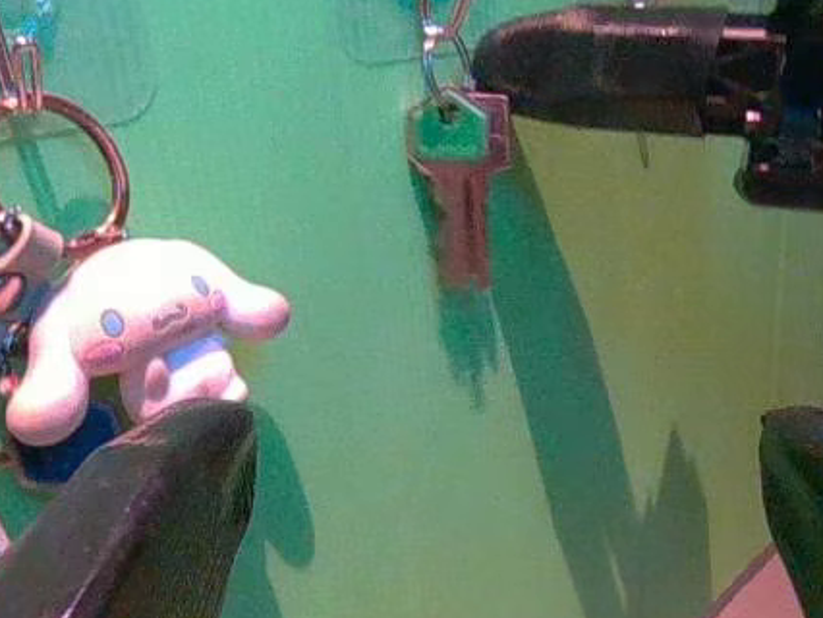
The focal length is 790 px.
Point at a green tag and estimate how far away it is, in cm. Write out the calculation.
Location: (449, 132)
Opposite edges: (408, 126), (489, 126)
Span in pixels = 489 - 408 = 81 px
Physical span ~ 2.1 cm
Distance = focal length * physical span / span in pixels = 790 * 2.1 / 81 = 20.5 cm
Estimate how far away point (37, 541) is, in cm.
6.8
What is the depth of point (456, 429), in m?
0.237
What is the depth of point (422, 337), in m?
0.218
